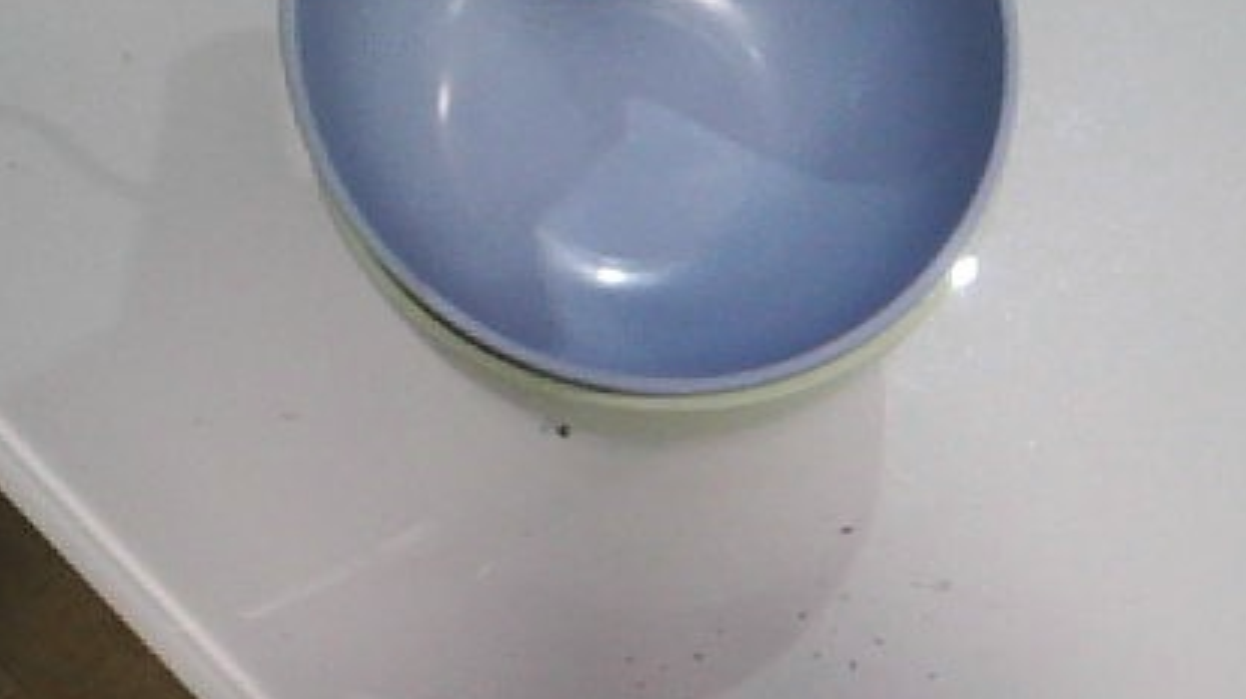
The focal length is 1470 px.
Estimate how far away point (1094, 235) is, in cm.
34.8
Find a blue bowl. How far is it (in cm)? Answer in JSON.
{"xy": [665, 118], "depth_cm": 32.7}
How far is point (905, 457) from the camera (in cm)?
32.4
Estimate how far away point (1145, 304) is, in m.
0.342
